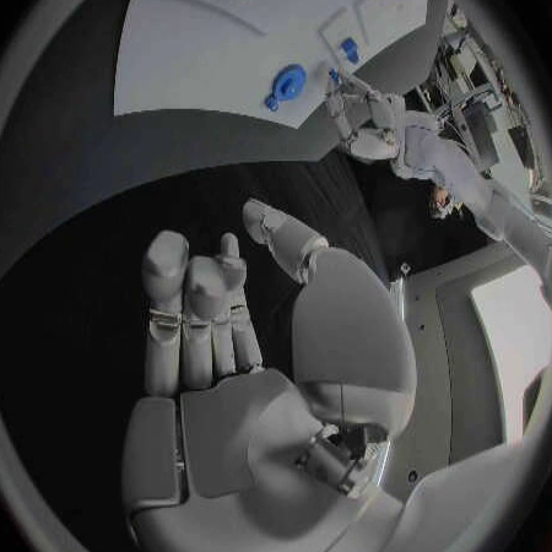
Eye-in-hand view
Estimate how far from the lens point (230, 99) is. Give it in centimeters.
18.2
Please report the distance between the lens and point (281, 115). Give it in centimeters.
28.4
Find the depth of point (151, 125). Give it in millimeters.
136
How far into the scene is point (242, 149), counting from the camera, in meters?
0.324
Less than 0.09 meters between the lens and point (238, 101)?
No
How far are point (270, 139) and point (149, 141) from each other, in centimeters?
28.7
